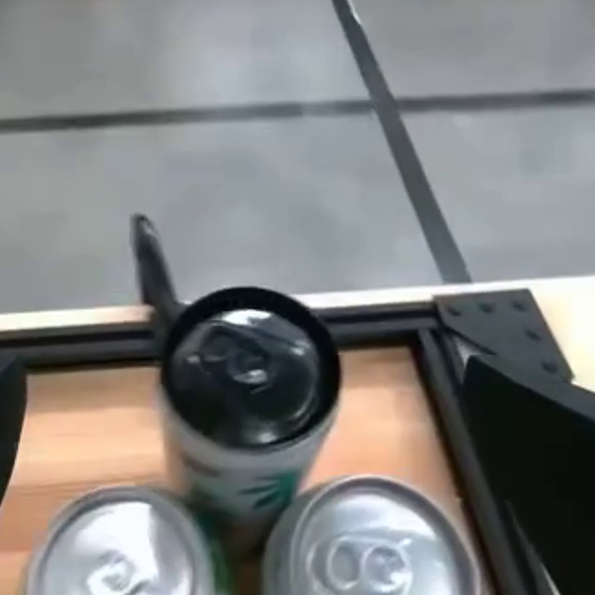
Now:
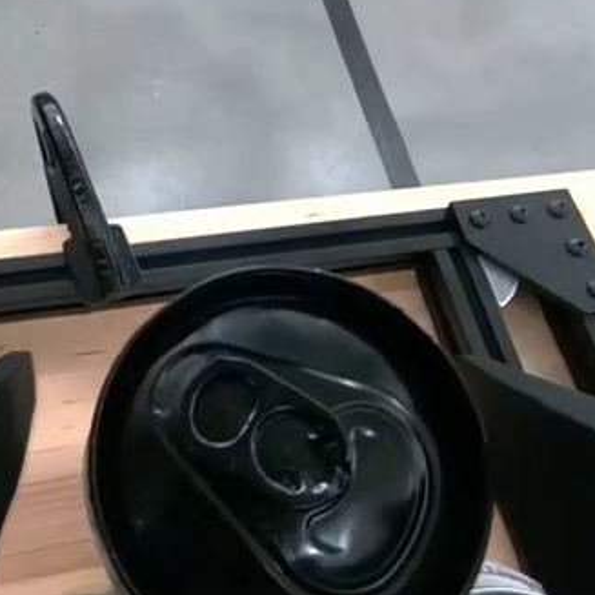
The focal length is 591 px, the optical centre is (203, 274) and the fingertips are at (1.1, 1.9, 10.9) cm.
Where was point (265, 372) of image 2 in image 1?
[241, 331]
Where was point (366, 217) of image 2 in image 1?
[372, 304]
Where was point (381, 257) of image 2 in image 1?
[378, 333]
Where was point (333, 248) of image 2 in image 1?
[345, 326]
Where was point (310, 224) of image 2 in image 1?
[331, 308]
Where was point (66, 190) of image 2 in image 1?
[150, 278]
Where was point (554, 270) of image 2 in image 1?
[513, 348]
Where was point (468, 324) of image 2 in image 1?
[444, 386]
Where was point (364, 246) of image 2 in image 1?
[367, 325]
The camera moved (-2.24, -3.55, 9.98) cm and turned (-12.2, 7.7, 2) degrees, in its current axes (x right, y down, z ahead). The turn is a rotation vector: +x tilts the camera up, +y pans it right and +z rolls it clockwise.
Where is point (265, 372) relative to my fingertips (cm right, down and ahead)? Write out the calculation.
In image 1: (241, 331)
Lens distortion: small
Without the rotation = (241, 331) rotated by (12.2, -7.7, -2) degrees = (161, 205)
Disparity in y = 205 − 372 = -167 px
Pixels from centre = 205 − 274 = -69 px
Depth = (focal length × move down − pixels from centre × move ahead) ÷ disparity = (591 × (-3.55) − (-69) × 9.98) ÷ (-167) = (-2098.05 − (-688.62)) ÷ (-167) = -1409.43 ÷ (-167) = 8.4 cm
Right of the camera = (x − centre x) × depth ÷ focal length = (265 − 203) × 8.4 ÷ 591 = 0.9 cm
Down from the camera = (y − centre y) × depth ÷ focal length = (372 − 274) × 8.4 ÷ 591 = 1.4 cm
From the fingertips = (right, down, depth) − fingertips = (0.9, 1.4, 8.4) − (1.1, 1.9, 10.9) = (-0.2, -0.5, -2.5) cm
Between the fingers? maybe
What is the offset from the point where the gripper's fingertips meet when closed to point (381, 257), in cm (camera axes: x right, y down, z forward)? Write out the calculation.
In image 1: (378, 333)
Lens distortion: small
Without the rotation = (378, 333) rotated by (12.2, -7.7, -2) degrees = (294, 202)
Disparity in x = 294 − 381 = -87 px
Pixels from centre = 294 − 203 = 91 px
Depth = (focal length × move right − pixels from centre × move ahead) ÷ disparity = (591 × (-2.24) − 91 × 9.98) ÷ (-87) = (-1323.84 − 908.18) ÷ (-87) = -2232.02 ÷ (-87) = 25.7 cm
Right of the camera = (x − centre x) × depth ÷ focal length = (381 − 203) × 25.7 ÷ 591 = 7.7 cm
Down from the camera = (y − centre y) × depth ÷ focal length = (257 − 274) × 25.7 ÷ 591 = -0.7 cm
From the fingertips = (right, down, depth) − fingertips = (7.7, -0.7, 25.7) − (1.1, 1.9, 10.9) = (6.6, -2.6, 14.8) cm
Between the fingers? no
